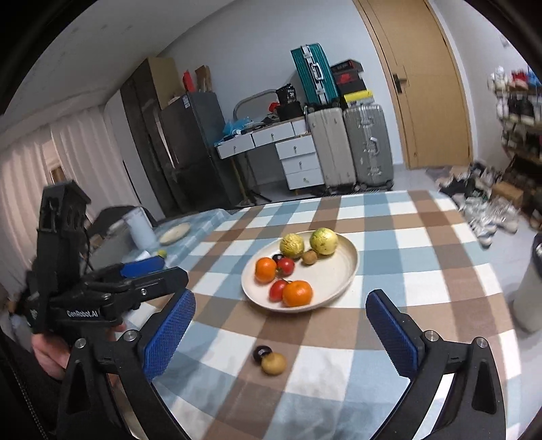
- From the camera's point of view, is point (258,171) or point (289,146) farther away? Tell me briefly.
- Of point (289,146) and point (258,171), the one sitting further away is point (258,171).
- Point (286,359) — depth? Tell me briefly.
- Point (286,359) lies at roughly 0.21 m from the camera.
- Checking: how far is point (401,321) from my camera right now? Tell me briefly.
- The distance between the lens and point (401,321) is 0.07 m.
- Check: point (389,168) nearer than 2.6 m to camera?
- yes
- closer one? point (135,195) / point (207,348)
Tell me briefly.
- Comparing how far point (135,195) and point (207,348) are from the camera, the nearer is point (207,348).
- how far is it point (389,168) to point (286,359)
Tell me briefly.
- From point (389,168) to point (286,359) it is 1.77 m.
